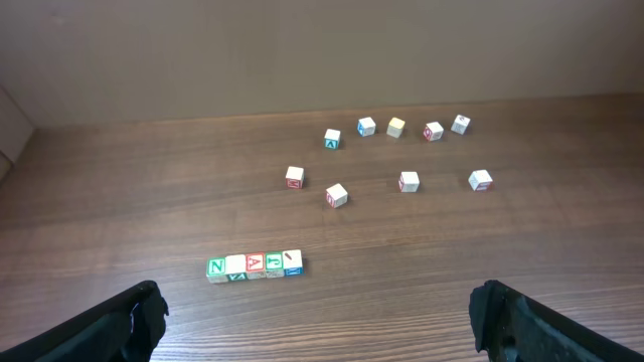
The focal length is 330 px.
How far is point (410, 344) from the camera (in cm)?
47.9
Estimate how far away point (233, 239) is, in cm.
57.8
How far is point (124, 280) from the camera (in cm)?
52.8
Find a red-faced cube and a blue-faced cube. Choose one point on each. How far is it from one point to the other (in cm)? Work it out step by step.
Red-faced cube: pixel (256, 259), depth ≈ 52.4 cm
Blue-faced cube: pixel (332, 137), depth ≈ 70.6 cm
Difference across the image ≈ 25.6 cm
Depth difference = 70.6 − 52.4 = 18.2 cm
Straight-line distance = √(difference across the image² + depth difference²) = √(25.6² + 18.2²) = 31.4 cm
